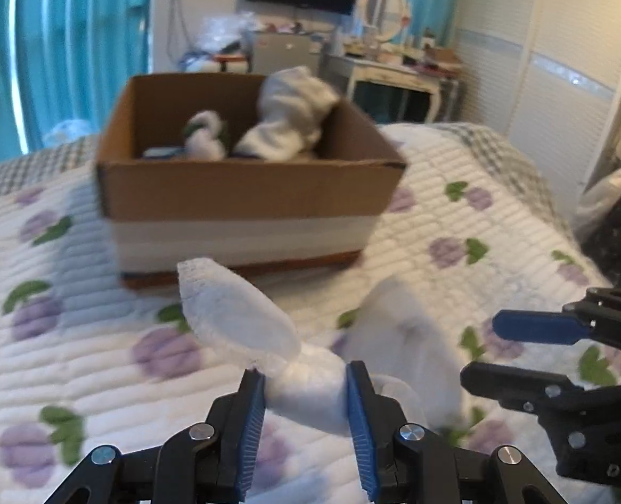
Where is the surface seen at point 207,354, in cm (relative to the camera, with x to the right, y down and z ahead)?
(-6.8, 6.6, 20.1)

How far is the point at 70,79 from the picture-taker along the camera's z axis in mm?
1407

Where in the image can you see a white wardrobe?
[552,68]

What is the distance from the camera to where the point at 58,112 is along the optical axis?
4.856 ft

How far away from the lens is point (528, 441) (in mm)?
172

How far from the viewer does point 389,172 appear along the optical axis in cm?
23.3

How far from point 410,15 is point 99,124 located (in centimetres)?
228.2

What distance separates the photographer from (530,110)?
69.19 inches

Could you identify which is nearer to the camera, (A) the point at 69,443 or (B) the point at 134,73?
(A) the point at 69,443

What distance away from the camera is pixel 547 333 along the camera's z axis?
144 mm

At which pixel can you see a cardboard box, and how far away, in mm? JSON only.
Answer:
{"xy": [248, 191], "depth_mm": 197}

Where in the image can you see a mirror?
(381, 36)

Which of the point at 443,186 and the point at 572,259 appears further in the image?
the point at 443,186

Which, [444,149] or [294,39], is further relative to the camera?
[294,39]

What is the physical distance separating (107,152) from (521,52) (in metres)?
2.601

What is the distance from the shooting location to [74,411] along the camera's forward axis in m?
0.145

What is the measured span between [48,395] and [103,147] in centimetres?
16.1

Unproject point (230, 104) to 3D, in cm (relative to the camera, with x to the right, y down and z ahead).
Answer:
(-8.5, -16.3, 32.6)

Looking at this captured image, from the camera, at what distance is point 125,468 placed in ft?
0.189

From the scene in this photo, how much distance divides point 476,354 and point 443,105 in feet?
7.850

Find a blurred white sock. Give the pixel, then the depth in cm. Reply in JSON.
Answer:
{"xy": [406, 333], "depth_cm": 18.0}
